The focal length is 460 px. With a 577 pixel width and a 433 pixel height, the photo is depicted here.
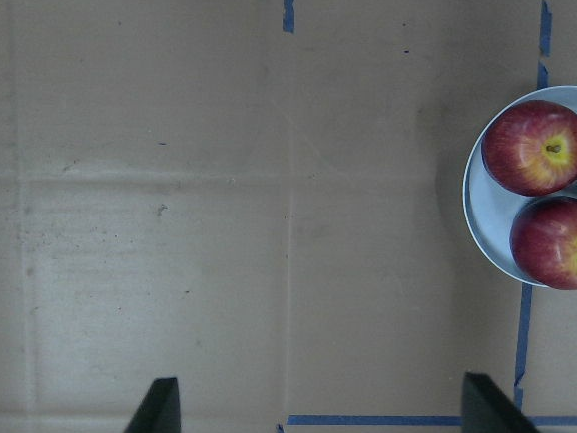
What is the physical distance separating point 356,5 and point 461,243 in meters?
0.241

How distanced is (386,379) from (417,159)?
0.217m

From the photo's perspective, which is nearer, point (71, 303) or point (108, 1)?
point (108, 1)

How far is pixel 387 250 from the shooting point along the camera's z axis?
0.444m

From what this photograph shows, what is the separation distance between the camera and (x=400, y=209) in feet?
1.443

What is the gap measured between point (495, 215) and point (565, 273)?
3.09 inches

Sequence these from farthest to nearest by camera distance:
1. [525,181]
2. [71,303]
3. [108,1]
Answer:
[71,303] → [108,1] → [525,181]

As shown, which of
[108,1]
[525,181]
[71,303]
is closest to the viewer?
[525,181]

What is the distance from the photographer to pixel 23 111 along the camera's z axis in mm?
422

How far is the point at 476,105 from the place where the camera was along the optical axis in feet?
1.416

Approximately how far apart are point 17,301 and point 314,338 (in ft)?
0.943

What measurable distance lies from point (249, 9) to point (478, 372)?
1.342 feet

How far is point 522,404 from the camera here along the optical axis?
0.463 m

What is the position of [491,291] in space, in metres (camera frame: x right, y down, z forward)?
(0.196, 0.073, 0.450)

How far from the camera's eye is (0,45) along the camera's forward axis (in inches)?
16.38

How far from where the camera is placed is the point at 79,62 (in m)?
0.419

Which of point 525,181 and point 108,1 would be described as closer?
point 525,181

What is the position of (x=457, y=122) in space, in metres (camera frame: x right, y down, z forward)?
(0.157, -0.088, 0.433)

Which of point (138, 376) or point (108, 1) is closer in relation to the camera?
point (108, 1)

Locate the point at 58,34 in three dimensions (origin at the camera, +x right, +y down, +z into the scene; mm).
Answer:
(-208, -164, 416)

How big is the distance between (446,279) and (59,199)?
37.4 cm

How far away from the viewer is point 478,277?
448mm

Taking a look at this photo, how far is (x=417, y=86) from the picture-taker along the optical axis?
429 mm
